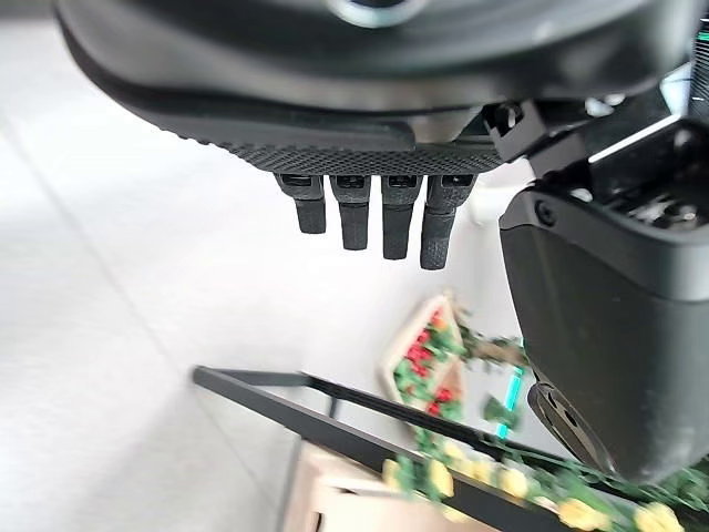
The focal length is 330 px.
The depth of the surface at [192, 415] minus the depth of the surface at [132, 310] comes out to 0.091 m.
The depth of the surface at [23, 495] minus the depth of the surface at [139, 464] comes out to -0.121 m.
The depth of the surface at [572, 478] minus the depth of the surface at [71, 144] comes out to -0.124 m.
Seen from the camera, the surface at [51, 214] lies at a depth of 0.482 m.
